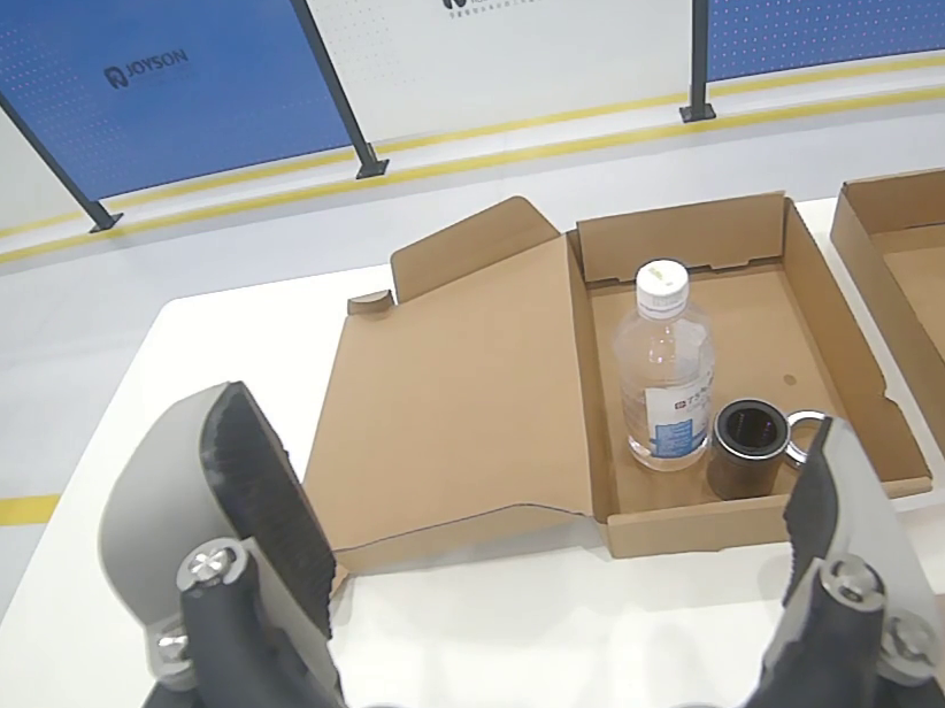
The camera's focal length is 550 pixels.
The breadth of the bottle is about 60 millimetres.
Given the cardboard box at pixel (x=470, y=418) and the bottle, the farther one from the lens is the cardboard box.
